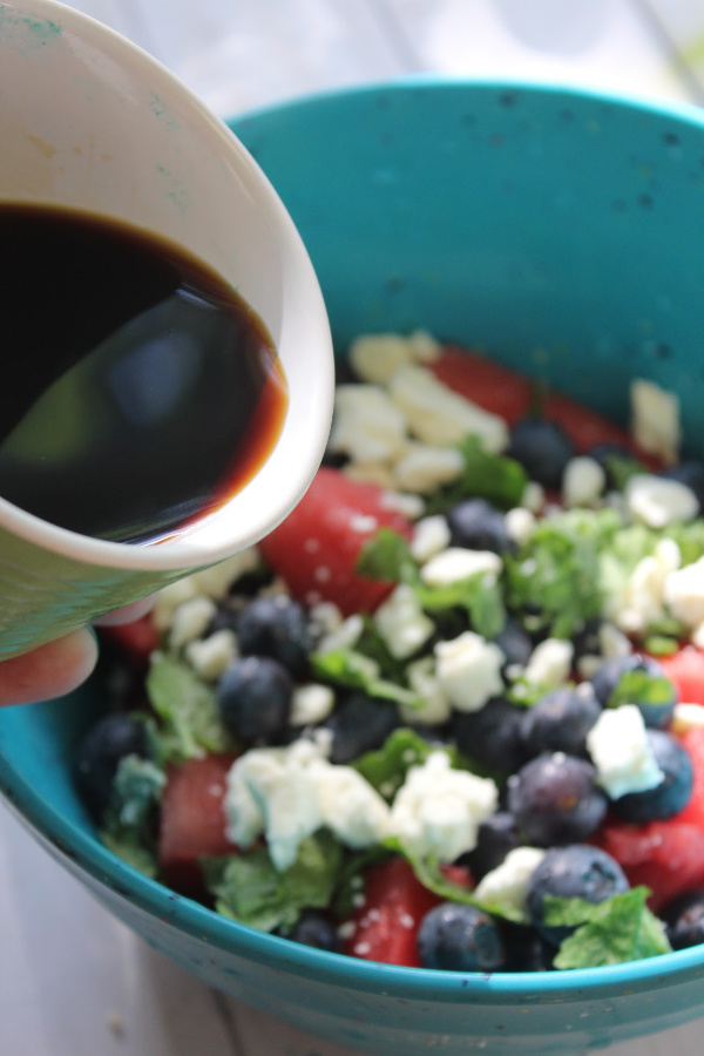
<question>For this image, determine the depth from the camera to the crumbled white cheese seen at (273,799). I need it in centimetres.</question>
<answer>The depth is 26.5 centimetres.</answer>
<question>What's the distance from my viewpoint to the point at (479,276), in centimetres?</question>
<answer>Maybe 33.5 centimetres.</answer>
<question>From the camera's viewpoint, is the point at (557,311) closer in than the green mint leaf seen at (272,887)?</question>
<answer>no</answer>
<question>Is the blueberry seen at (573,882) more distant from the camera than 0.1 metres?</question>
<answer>yes</answer>
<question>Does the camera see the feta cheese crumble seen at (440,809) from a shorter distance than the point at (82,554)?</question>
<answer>no</answer>
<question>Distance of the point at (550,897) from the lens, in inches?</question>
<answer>Approximately 9.9 inches.</answer>
